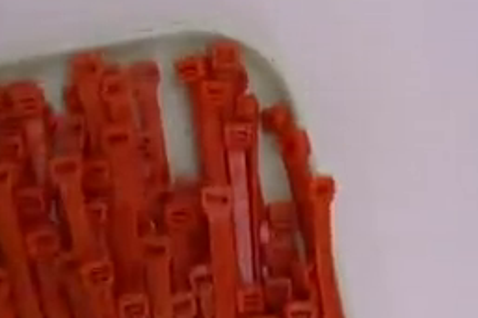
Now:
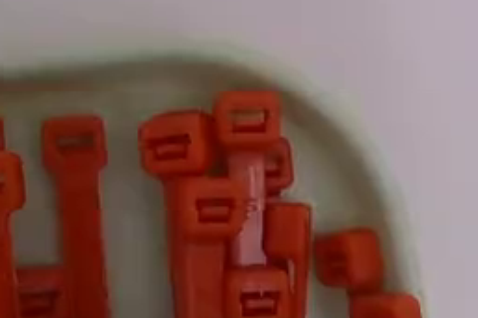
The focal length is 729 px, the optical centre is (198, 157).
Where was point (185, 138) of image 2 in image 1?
[196, 67]
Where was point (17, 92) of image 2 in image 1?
[120, 51]
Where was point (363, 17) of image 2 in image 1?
[278, 6]
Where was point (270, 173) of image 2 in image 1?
[237, 81]
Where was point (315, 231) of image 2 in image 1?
[260, 106]
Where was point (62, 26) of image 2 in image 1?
[133, 21]
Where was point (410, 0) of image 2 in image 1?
out of view
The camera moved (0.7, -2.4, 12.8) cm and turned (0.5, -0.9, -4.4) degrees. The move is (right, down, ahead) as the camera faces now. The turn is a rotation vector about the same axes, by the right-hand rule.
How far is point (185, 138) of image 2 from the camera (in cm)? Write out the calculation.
In image 1: (196, 67)
Lens distortion: small
Corrected for the turn = (196, 67) rotated by (-0.5, 0.9, 4.4) degrees = (214, 74)
Parallax in y = 74 - 138 = -64 px
Pixels from centre = 74 - 157 = -83 px
Depth = (focal length * move down - pixels from centre * move ahead) / parallax = (729 * (-2.4) - (-83) * 12.8) / (-64) = (-1749.6 - (-1062.4)) / (-64) = -687.2 / (-64) = 10.7 cm
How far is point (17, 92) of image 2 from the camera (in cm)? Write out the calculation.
In image 1: (120, 51)
Lens distortion: small
Corrected for the turn = (120, 51) rotated by (-0.5, 0.9, 4.4) degrees = (140, 52)
Parallax in x = 140 - 17 = 123 px
Pixels from centre = 140 - 198 = -58 px
Depth = (focal length * move right - pixels from centre * move ahead) / parallax = (729 * 0.7 - (-58) * 12.8) / 123 = (510.3 - (-742.4)) / 123 = 1252.7 / 123 = 10.2 cm
